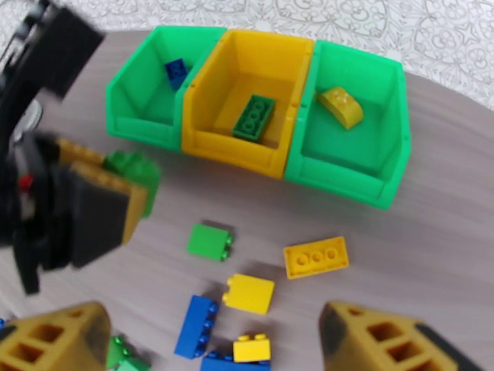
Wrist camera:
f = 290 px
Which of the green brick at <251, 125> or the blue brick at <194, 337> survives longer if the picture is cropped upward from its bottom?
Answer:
the green brick
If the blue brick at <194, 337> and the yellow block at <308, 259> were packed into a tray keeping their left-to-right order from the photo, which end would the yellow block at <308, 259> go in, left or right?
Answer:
right
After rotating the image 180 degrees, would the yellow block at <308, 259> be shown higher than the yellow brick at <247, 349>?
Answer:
no
